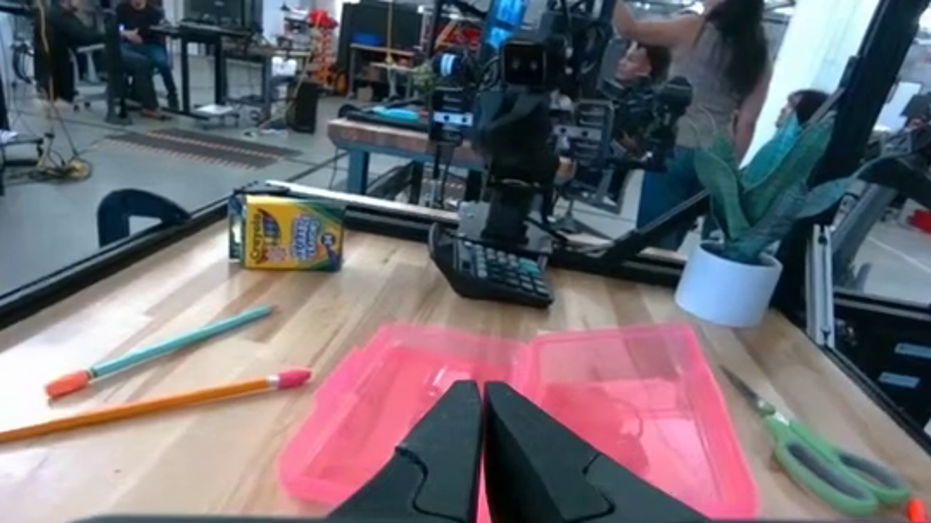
What's the left-right, up-down, front-back correction to get the jaws on the scissors at (847, 480)? 26.8 cm right / 18.3 cm down / 22.2 cm forward
i need the depth for the orange pencil at (287, 378) 39.3 cm
What side-to-side motion aligns the claw with the orange pencil at (287, 378)? 11.8 cm left
